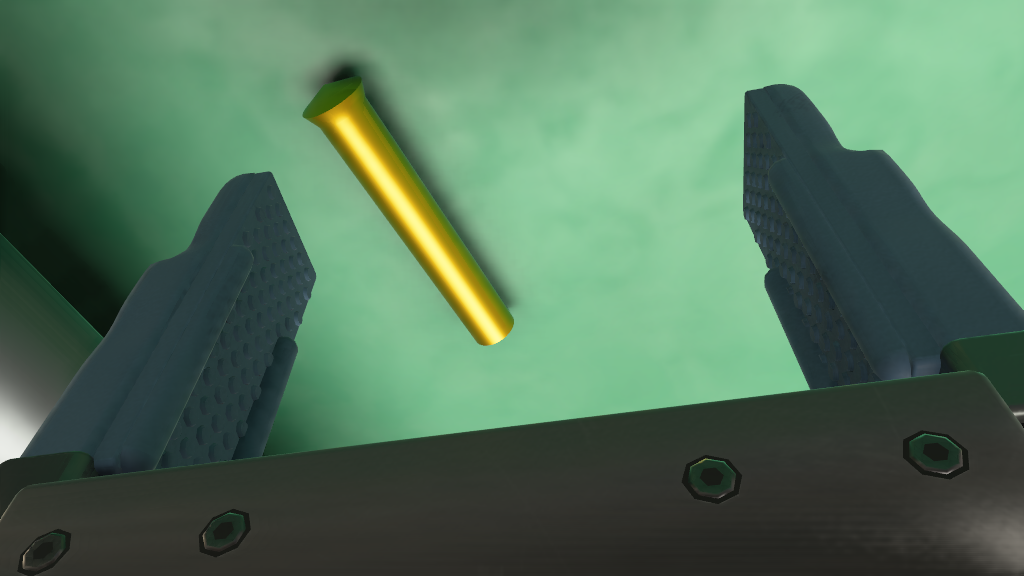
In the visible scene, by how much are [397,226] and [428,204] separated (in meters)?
0.012

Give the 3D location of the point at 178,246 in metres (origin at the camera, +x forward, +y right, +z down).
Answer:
(0.252, -0.116, -0.014)

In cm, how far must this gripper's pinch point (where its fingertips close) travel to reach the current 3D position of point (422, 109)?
8.1

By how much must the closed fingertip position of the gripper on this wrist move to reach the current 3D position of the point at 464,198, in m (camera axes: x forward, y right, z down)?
(0.087, -0.016, -0.009)

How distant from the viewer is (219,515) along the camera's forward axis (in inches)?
2.64

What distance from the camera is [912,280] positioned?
3.46 inches

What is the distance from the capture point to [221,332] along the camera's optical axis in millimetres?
120

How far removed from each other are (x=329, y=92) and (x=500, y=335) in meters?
0.101

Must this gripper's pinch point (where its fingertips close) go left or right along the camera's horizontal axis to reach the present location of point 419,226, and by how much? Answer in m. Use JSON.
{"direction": "left", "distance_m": 0.029}

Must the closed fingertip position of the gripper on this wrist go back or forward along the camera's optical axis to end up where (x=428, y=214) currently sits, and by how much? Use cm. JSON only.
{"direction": "forward", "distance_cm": 7.5}

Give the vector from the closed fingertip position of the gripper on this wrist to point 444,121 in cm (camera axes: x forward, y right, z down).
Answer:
(7.1, -2.1, -3.1)

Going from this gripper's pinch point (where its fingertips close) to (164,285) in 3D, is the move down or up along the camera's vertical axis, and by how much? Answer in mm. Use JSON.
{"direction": "down", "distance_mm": 20}

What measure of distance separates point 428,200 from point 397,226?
0.50 inches

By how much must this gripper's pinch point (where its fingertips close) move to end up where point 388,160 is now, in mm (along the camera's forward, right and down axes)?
(62, -36, -17)

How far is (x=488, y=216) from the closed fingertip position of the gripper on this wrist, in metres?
0.092

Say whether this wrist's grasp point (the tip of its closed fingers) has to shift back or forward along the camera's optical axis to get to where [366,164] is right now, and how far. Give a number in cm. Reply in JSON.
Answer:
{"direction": "forward", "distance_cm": 6.0}

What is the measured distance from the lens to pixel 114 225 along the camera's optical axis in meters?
0.247

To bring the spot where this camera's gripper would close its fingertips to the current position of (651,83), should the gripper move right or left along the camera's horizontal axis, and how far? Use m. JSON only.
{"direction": "right", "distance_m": 0.041}

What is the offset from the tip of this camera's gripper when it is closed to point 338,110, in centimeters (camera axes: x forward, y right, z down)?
(4.9, -4.8, -2.9)

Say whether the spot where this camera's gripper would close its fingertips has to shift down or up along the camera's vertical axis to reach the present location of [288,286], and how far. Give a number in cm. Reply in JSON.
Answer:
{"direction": "down", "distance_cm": 2.0}
